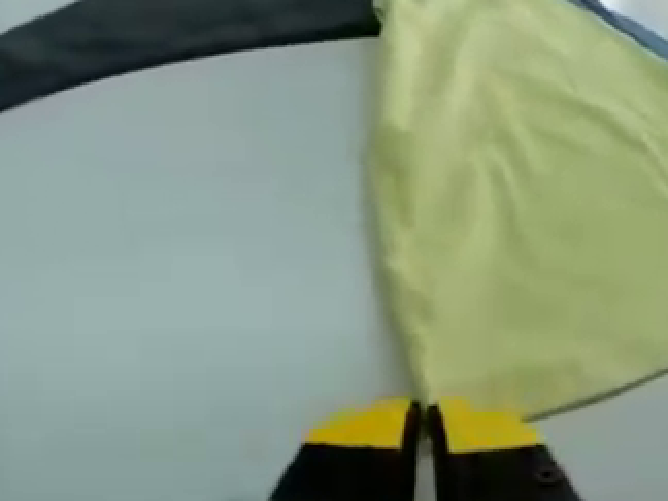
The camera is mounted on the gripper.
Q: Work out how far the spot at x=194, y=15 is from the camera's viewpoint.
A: I'd estimate 9.4 in.
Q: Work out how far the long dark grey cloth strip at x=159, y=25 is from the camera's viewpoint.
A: I'd estimate 9.0 in.
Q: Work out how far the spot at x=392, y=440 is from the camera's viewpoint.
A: I'd estimate 3.7 in.
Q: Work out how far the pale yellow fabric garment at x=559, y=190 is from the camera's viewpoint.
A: I'd estimate 7.7 in.
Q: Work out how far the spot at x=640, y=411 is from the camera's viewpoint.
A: I'd estimate 5.5 in.
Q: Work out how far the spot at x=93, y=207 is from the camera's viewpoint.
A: I'd estimate 6.3 in.
